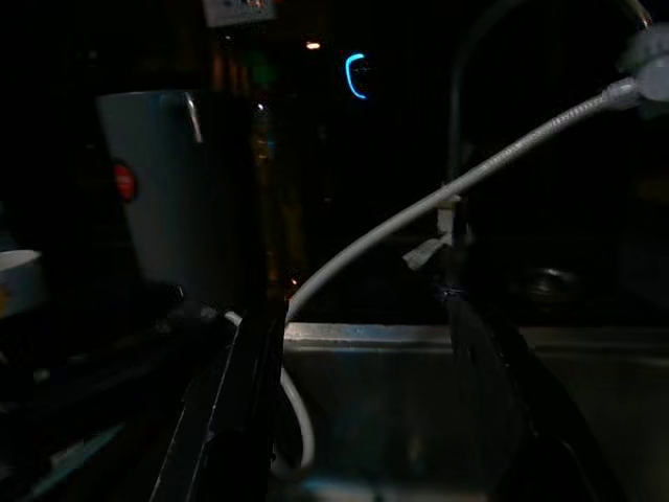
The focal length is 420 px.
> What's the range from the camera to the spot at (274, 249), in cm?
About 48.2 centimeters
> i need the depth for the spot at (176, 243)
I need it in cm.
About 44.4 centimeters
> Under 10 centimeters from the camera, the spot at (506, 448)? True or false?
True
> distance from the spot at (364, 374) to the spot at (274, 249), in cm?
About 17.2 centimeters
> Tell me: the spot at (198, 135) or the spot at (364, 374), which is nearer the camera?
The spot at (198, 135)
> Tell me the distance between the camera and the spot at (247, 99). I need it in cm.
About 45.4 centimeters
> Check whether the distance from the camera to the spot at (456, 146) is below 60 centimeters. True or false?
True
